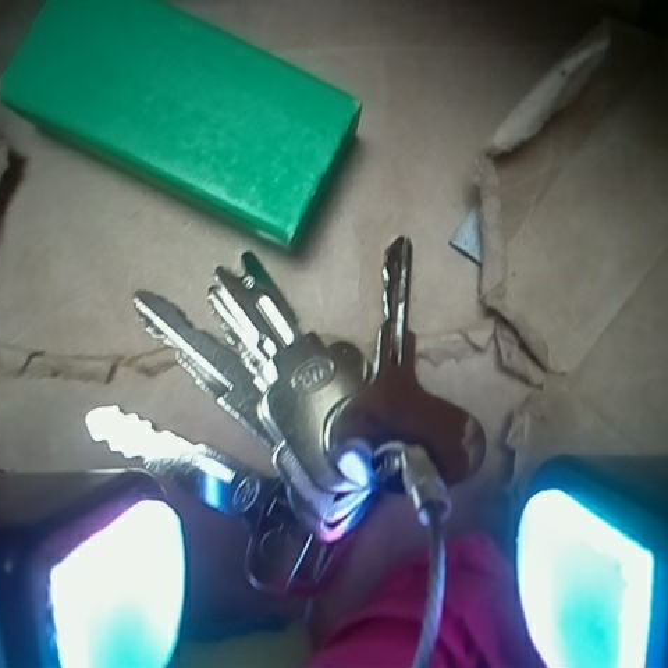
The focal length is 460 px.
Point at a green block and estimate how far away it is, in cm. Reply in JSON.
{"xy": [137, 82], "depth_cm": 7.8}
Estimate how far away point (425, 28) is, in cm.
9.5
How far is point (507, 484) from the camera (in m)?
0.092
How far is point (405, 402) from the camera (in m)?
0.090
